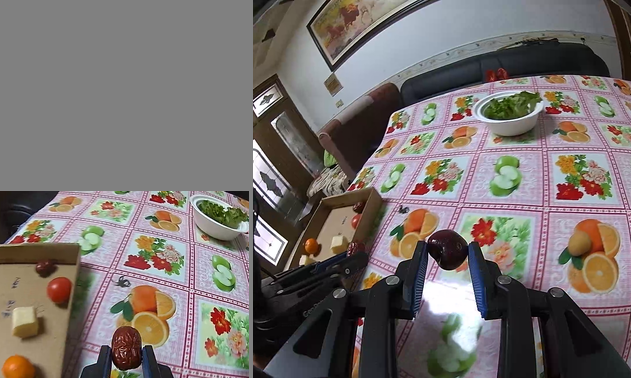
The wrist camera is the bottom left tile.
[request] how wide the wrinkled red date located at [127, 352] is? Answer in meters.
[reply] roughly 0.021 metres
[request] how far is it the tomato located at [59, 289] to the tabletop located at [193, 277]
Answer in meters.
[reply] roughly 0.197 metres
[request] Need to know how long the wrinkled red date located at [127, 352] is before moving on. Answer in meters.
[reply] roughly 0.031 metres
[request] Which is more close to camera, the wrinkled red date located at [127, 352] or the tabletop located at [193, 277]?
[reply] the wrinkled red date
